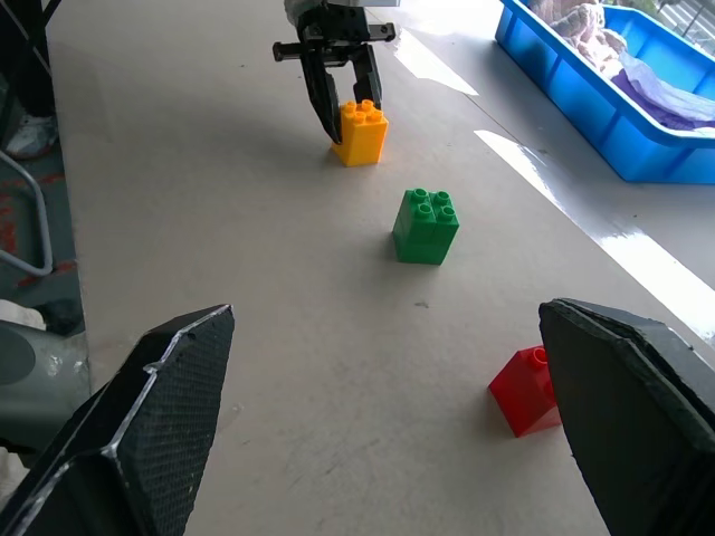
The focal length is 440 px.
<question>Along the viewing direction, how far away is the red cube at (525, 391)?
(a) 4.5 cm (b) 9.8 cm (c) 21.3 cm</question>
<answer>(c) 21.3 cm</answer>
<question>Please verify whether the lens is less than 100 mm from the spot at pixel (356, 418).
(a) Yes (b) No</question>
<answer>(b) No</answer>
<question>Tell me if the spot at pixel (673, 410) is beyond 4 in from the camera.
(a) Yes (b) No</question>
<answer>(b) No</answer>
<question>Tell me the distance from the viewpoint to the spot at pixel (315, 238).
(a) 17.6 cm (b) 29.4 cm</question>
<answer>(b) 29.4 cm</answer>
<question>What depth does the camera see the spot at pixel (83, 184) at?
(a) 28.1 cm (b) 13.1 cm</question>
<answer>(a) 28.1 cm</answer>
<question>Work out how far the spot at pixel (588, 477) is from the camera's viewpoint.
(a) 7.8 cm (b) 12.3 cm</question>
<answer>(a) 7.8 cm</answer>
